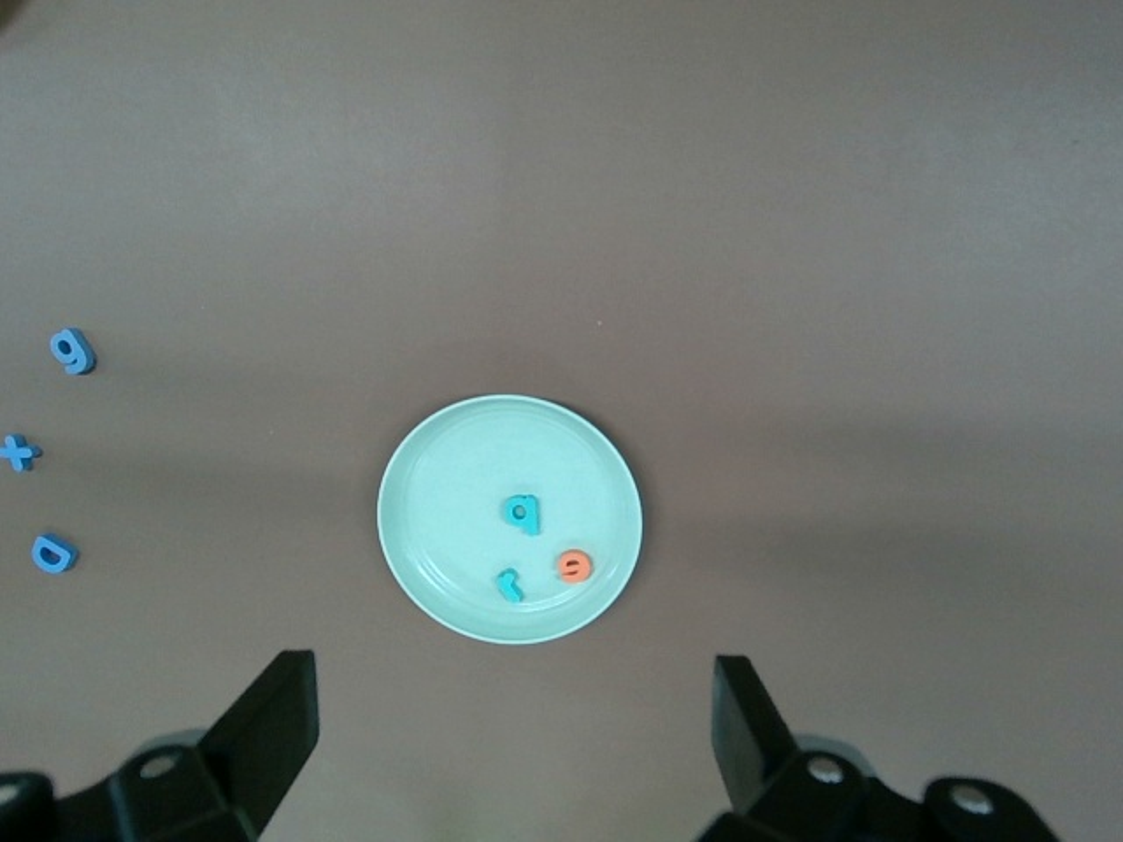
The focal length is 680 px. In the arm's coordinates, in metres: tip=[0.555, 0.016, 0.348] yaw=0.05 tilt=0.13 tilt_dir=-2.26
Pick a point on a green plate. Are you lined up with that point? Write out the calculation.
Green plate: pixel (409, 525)
Where the gripper would land: (586, 407)
Offset right in the image ≈ -0.138 m
Offset up in the image ≈ -0.093 m
Image right, in the arm's axes = (cos(yaw), sin(yaw)) = (cos(0.05), sin(0.05)) = (0.999, 0.050)
Image up, in the arm's axes = (-sin(yaw), cos(yaw)) = (-0.050, 0.999)
Move = offset right × image right + offset up × image up = -0.138 × (0.999, 0.050) + (-0.093) × (-0.050, 0.999) = (-0.133, -0.100) m
Target = tip + move = (0.555, 0.016) + (-0.133, -0.100) = (0.422, -0.084) m
Length of the move = √((-0.133)² + (-0.100)²) = 0.166 m
Lined up (within 0.02 m)? 0.166 ≥ 0.02, so no
